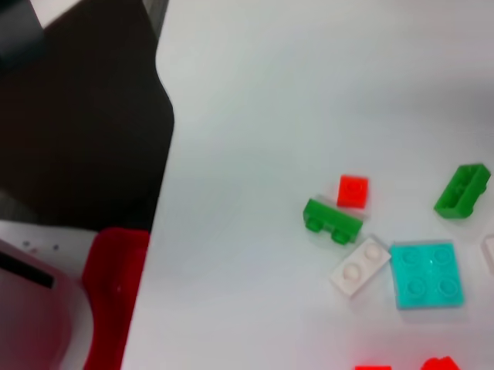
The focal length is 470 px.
- If you read the image row by row starting at the bottom edge, which of the teal block @ (426, 274) or the green block @ (467, 184) comes up first?
- the teal block
- If this photo were rotated 180 degrees, which would then sit nearer the top edge, the green block @ (467, 184) or the teal block @ (426, 274)?
- the teal block
